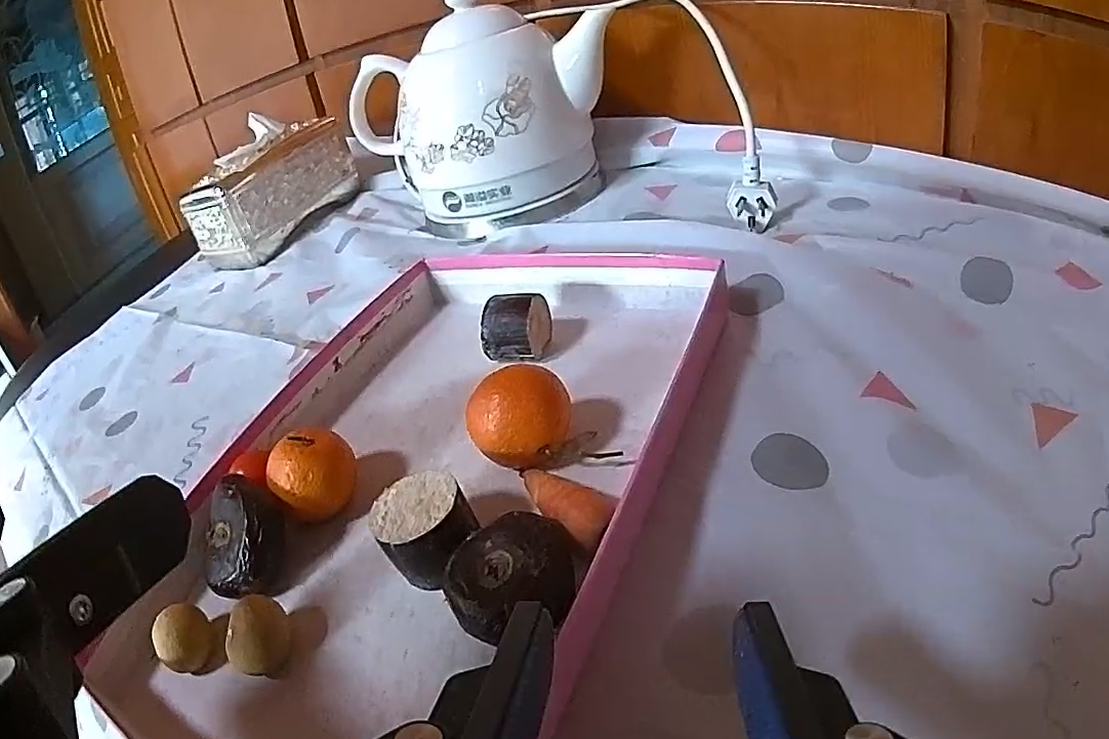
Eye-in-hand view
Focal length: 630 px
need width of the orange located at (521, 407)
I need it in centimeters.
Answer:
I'd say 4.0 centimeters.
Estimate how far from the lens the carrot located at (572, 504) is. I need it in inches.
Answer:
8.3 inches from the camera.
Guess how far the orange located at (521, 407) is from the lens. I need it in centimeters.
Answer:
Its depth is about 22.8 centimeters.
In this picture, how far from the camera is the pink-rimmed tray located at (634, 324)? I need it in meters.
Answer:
About 0.318 meters.
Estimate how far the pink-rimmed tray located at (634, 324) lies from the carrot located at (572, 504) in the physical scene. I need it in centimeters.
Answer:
Best guess: 13.6 centimeters.
